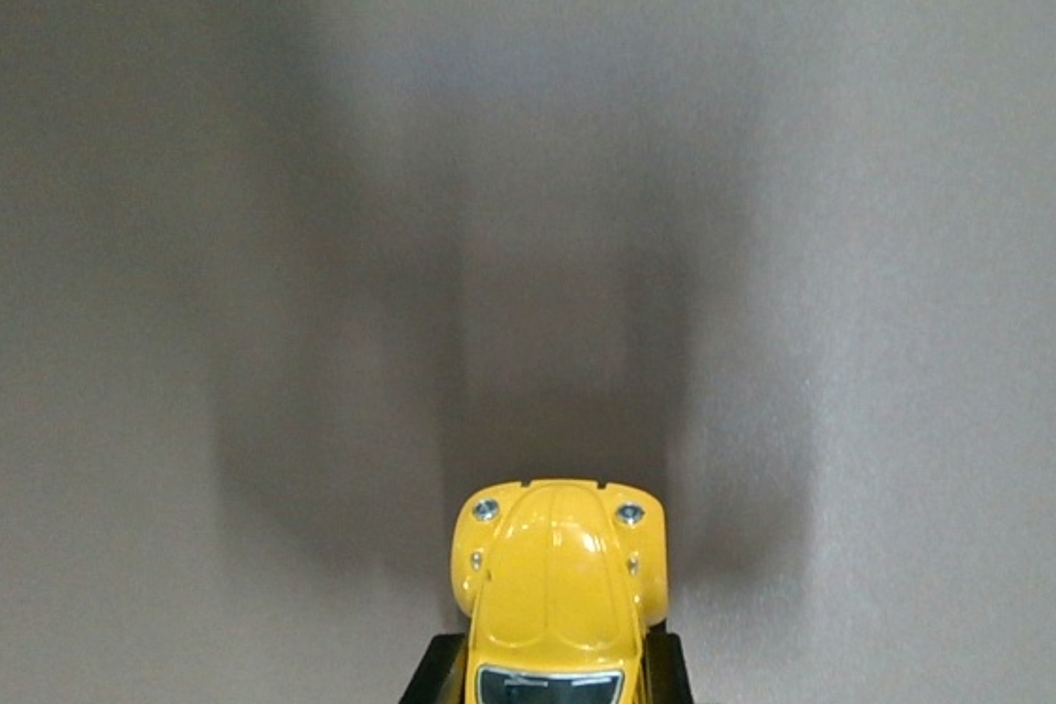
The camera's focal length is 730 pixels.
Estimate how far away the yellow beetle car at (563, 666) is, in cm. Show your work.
Actual span ≈ 3.1 cm
Edge pixels: (467, 666), (639, 666)
Span in pixels = 639 - 467 = 172 px
Depth = focal length × actual span / span in pixels = 730 × 3.1 / 172 = 13.2 cm
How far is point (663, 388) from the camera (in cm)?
16.5
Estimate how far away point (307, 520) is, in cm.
17.3
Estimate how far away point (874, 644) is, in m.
0.170
